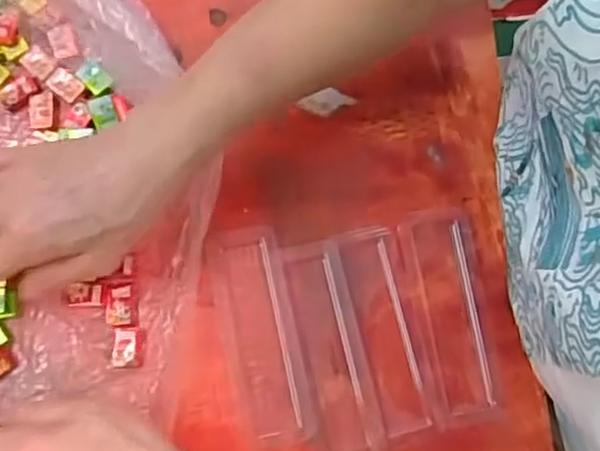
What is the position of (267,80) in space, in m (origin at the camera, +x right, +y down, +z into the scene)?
(-0.018, -0.082, 0.384)

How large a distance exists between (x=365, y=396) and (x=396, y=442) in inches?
1.31

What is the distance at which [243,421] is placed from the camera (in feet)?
1.435

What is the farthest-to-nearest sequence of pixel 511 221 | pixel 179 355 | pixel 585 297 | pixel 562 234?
pixel 179 355, pixel 511 221, pixel 562 234, pixel 585 297

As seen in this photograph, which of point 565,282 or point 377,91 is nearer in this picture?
point 565,282

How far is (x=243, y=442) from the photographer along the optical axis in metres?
0.433

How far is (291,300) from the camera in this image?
45.0 centimetres

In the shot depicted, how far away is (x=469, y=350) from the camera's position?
1.455 ft

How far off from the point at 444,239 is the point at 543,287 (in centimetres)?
11.7

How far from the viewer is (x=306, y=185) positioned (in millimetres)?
467

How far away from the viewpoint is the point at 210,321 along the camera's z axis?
1.490 feet

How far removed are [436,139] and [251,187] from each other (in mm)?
134

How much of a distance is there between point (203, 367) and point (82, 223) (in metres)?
0.132

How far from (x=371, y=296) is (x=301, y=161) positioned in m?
0.103

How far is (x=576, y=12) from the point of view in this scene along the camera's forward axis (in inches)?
11.96

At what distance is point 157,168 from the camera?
0.380 meters

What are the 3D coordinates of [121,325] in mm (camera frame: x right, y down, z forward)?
(-115, 64, 448)

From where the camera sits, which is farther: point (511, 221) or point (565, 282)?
point (511, 221)

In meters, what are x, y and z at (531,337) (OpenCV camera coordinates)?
(0.136, 0.066, 0.397)

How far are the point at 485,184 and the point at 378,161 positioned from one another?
0.076 m

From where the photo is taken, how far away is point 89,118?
0.480 m

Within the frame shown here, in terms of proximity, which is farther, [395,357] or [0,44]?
[0,44]

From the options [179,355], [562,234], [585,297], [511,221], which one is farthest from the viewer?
[179,355]
